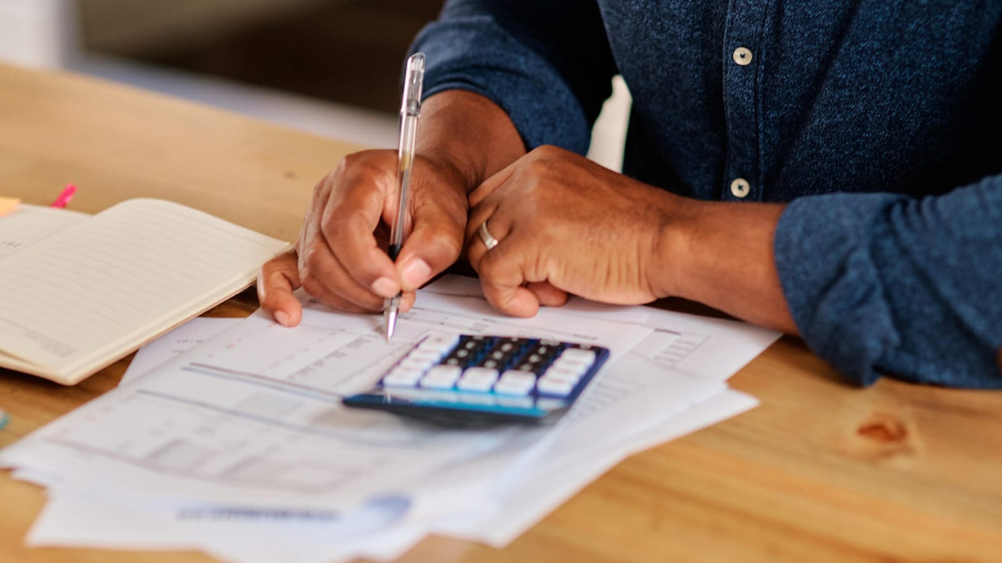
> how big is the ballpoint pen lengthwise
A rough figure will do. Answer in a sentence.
Judging from the image, the ballpoint pen is about 6 inches long.
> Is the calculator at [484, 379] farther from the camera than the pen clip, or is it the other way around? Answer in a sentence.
Looking at the calculator at [484, 379] and the pen clip, the one further back is the pen clip.
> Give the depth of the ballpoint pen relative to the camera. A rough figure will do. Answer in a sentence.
Along the camera's viewing axis, the ballpoint pen is 31 inches out.
